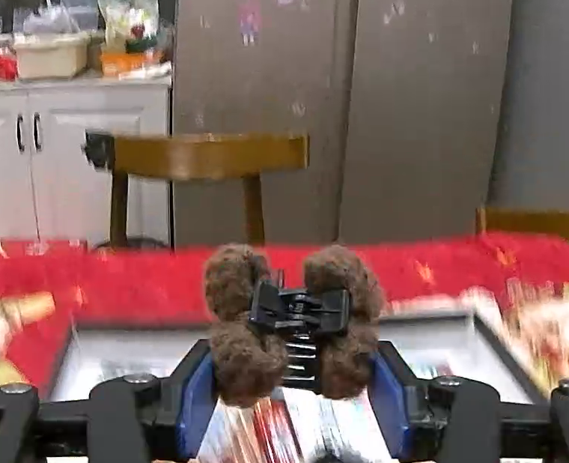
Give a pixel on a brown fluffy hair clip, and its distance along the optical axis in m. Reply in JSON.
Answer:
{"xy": [293, 330], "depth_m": 0.149}

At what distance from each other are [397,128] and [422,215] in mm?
273

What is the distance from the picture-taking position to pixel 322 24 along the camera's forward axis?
4.390 ft

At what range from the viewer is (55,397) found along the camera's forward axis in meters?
0.334

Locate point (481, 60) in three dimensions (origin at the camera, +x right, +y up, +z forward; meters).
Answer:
(0.550, 0.478, 1.449)

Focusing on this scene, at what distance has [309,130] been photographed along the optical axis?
1.436 meters

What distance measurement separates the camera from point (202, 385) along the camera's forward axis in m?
0.127

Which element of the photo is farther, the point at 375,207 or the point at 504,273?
the point at 375,207

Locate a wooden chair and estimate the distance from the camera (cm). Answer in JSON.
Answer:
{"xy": [207, 162], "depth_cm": 109.4}

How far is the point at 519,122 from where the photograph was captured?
59.82 inches

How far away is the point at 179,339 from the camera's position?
0.407 meters

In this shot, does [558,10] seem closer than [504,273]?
No

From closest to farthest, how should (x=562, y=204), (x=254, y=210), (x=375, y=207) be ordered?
(x=254, y=210)
(x=562, y=204)
(x=375, y=207)

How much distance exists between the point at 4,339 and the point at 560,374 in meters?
0.466

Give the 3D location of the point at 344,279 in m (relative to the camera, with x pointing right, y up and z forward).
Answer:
(0.016, -0.013, 0.152)

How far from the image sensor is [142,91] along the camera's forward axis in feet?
5.465

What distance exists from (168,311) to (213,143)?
64.2 centimetres

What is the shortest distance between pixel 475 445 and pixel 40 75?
1.856m

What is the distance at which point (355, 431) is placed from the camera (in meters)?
0.353

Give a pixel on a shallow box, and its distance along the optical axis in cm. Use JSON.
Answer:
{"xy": [501, 352], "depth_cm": 39.2}
